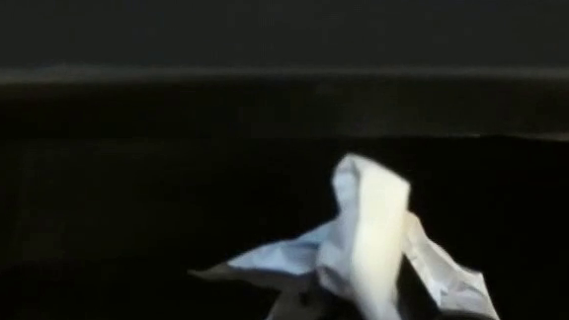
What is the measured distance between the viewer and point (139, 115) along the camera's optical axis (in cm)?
12.3

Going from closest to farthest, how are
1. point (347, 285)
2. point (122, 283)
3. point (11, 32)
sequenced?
point (11, 32) → point (347, 285) → point (122, 283)

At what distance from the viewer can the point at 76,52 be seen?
115mm

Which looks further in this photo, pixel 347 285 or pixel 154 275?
pixel 154 275

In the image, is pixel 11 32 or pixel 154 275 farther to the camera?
pixel 154 275

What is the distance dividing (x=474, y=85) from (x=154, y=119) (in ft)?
0.180

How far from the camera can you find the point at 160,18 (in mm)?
119

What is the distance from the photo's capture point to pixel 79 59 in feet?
0.375

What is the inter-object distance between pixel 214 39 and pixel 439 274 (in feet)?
0.225

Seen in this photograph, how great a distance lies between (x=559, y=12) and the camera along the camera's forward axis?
0.432 ft

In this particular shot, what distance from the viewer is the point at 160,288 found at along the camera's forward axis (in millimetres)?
511

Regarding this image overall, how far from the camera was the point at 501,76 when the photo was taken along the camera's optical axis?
0.126 meters

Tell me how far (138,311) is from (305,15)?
415 mm

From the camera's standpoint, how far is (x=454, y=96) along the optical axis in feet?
0.422

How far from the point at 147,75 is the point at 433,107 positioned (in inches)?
1.97

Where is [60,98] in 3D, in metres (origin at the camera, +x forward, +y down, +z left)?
(0.116, -0.010, 0.036)

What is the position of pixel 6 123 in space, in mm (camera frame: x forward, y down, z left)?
(120, -6, 47)

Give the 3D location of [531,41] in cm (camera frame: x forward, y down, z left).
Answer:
(12.8, -2.0, -4.2)

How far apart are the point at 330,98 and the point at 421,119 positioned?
0.019 m

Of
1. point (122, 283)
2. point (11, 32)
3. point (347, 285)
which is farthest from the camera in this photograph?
point (122, 283)

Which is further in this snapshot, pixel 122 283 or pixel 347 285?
pixel 122 283

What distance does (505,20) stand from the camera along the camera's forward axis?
0.425 ft

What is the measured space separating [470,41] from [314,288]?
5.9 cm
